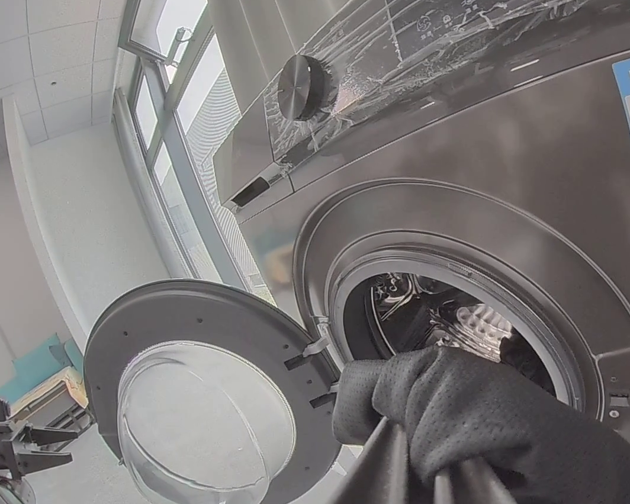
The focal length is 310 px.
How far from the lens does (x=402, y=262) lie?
0.274m

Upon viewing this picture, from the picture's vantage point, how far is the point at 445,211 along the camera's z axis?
219 millimetres

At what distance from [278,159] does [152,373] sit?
1.237 feet

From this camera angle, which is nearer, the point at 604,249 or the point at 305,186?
the point at 604,249

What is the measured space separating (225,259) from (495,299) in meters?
2.870

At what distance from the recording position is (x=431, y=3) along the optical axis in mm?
152

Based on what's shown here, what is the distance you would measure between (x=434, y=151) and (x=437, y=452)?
190 mm

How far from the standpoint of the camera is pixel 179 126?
2.726 metres

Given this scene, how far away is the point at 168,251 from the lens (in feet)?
12.676

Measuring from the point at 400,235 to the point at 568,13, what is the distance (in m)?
0.212

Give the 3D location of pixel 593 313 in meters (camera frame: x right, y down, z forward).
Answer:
(0.189, 0.045, 0.153)

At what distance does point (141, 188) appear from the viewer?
3.637 metres

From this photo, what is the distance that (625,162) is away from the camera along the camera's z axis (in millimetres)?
105

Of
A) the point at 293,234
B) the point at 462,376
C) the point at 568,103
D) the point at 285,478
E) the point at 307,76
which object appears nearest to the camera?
the point at 462,376

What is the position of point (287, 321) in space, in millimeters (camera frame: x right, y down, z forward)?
(-43, 102, 464)

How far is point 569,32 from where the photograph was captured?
0.333 feet

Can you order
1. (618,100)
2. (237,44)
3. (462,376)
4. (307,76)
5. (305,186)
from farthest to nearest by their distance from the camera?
(237,44), (305,186), (307,76), (618,100), (462,376)

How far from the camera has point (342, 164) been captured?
0.275 metres

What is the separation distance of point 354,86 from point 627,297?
25.0 cm

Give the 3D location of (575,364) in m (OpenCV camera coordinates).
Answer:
(0.202, 0.095, 0.178)

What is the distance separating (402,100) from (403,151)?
3.8cm

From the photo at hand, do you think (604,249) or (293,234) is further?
(293,234)
